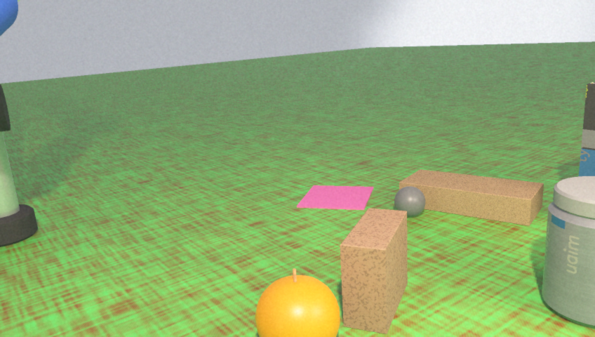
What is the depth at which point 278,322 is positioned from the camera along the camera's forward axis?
1.151 ft

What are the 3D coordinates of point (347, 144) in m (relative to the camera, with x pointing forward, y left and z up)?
(1.071, -0.109, 0.051)

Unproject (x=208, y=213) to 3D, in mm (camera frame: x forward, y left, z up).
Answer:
(709, 127, -64)

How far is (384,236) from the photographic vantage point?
404 mm

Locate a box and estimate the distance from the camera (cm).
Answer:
(374, 269), 38.8 cm

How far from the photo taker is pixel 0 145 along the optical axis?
630 mm

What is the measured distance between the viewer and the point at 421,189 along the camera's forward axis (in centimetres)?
66.1

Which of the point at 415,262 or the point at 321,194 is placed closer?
the point at 415,262

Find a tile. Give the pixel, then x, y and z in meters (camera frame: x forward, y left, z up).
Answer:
(337,197), at (0.729, -0.058, -0.043)

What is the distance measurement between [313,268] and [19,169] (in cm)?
81.2

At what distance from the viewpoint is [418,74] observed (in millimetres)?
2491

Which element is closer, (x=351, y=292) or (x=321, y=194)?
(x=351, y=292)

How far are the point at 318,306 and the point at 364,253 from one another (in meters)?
0.059

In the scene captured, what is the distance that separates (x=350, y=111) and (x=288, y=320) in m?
1.196

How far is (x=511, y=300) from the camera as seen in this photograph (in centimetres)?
43.7

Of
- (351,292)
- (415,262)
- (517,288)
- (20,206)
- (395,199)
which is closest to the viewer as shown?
(351,292)

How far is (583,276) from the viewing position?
14.96 inches

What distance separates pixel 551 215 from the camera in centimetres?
40.1

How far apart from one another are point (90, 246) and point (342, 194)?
353mm

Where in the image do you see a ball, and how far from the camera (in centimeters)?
(410, 201), 62.2 centimeters
